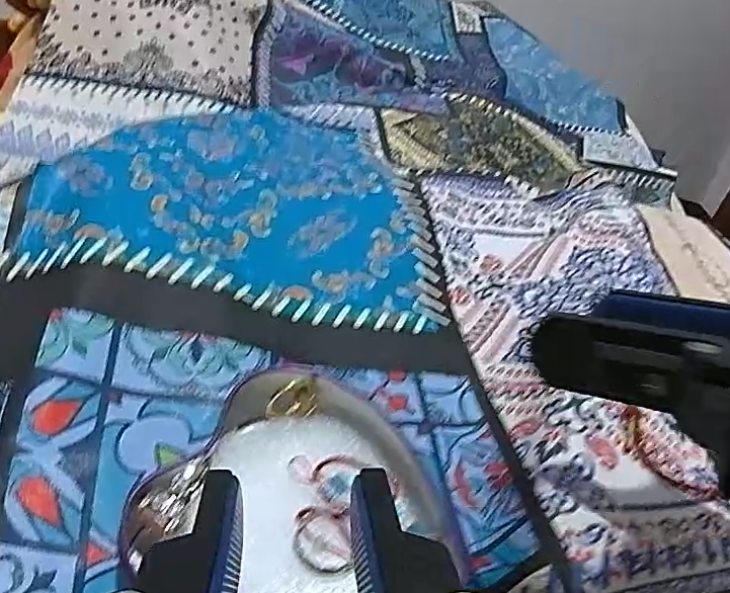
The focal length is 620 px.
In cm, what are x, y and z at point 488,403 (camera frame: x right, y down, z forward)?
(5.7, 4.8, 27.8)

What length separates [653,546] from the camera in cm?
18.8

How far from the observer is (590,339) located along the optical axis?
0.14 m

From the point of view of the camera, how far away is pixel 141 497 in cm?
16.6

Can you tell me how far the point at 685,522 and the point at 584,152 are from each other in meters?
0.57

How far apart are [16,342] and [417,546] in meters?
0.19

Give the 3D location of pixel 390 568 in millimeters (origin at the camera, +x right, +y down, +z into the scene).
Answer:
(4, 41, 88)

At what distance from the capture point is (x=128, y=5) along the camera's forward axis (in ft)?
1.74

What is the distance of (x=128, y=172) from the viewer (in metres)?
0.29

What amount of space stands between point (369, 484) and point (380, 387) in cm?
15.6

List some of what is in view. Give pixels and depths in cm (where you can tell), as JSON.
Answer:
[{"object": "quilt", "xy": [218, 208], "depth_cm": 32.0}, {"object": "gold ring", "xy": [291, 403]}, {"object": "reddish cord", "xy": [324, 469]}]

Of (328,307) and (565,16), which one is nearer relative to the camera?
(328,307)

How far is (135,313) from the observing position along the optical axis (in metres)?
0.24

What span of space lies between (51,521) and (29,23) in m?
0.67

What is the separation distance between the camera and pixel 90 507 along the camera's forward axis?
0.607 ft

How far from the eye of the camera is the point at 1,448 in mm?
186

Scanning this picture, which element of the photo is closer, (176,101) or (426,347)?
(426,347)

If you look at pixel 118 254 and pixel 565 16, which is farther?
pixel 565 16
